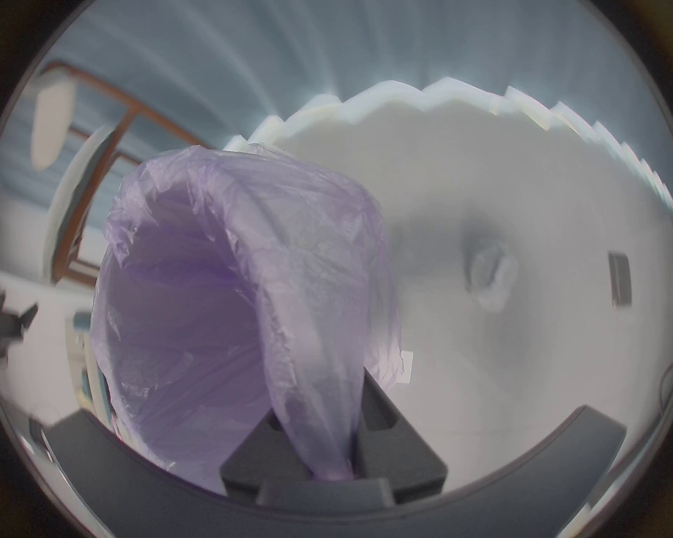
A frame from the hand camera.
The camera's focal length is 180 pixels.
**Question:** Which of the spot at (469, 393) or the spot at (485, 235) is the shorter distance from the camera?
A) the spot at (469, 393)
B) the spot at (485, 235)
**Answer:** A

**Question:** Estimate depth: the spot at (243, 125).
A) 316.5 cm
B) 46.4 cm
C) 166.8 cm
D) 87.9 cm
**Answer:** B

**Question:** Determine the distance from the spot at (485, 235) to the spot at (427, 233).
A) 10.7 cm
B) 58.0 cm
C) 33.0 cm
D) 18.8 cm
**Answer:** A

**Question:** How far is the spot at (398, 287) away from the spot at (469, 393)?
A) 37.0 cm
B) 61.4 cm
C) 22.3 cm
D) 13.5 cm
**Answer:** C

**Question:** What's the depth of the spot at (398, 287) in this frame?
A) 30.0 cm
B) 20.9 cm
C) 43.0 cm
**Answer:** A

**Question:** The spot at (460, 122) or the spot at (474, 245): which one is farther away from the camera?
A) the spot at (460, 122)
B) the spot at (474, 245)
**Answer:** A

**Question:** How far into the scene is the spot at (427, 233), counting from the camera?
A) 43.8 cm
B) 29.9 cm
**Answer:** B

**Question:** What's the straight distance from the spot at (474, 245) over to the spot at (243, 125)?
A) 26.3 cm
B) 15.8 cm
C) 72.4 cm
D) 43.6 cm
**Answer:** C

